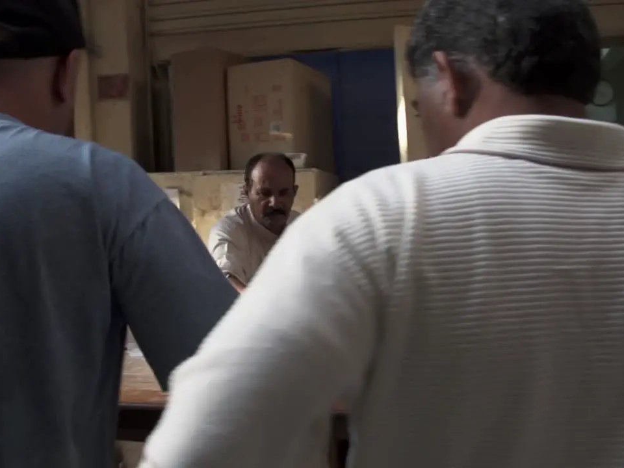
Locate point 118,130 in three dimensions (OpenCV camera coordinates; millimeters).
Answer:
(-956, -512, 3735)

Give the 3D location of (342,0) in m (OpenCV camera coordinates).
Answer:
(0.15, -1.16, 3.81)

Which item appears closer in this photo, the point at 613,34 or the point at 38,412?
the point at 38,412

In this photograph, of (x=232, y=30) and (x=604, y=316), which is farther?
(x=232, y=30)

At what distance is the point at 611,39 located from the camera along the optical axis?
148 inches

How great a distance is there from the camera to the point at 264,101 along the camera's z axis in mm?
3455

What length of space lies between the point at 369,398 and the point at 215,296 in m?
0.30

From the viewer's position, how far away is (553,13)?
67cm

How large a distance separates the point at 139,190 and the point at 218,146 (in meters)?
2.67

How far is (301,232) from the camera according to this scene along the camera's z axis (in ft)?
1.90

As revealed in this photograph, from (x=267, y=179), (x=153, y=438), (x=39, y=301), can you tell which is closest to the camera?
(x=153, y=438)

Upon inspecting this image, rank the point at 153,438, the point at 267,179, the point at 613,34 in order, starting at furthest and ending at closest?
the point at 613,34 → the point at 267,179 → the point at 153,438

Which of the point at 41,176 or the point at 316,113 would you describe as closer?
the point at 41,176

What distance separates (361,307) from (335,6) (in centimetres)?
348

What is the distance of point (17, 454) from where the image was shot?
78cm

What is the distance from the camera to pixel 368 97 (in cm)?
395

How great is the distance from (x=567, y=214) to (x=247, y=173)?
262 cm

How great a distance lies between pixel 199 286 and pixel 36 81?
1.04ft

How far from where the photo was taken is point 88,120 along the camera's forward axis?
3729 millimetres

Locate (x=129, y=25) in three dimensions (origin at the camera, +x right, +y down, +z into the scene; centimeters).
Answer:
(-91, -104, 377)

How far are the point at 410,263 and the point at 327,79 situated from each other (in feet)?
11.1

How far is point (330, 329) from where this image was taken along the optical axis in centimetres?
53

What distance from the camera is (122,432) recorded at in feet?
5.58
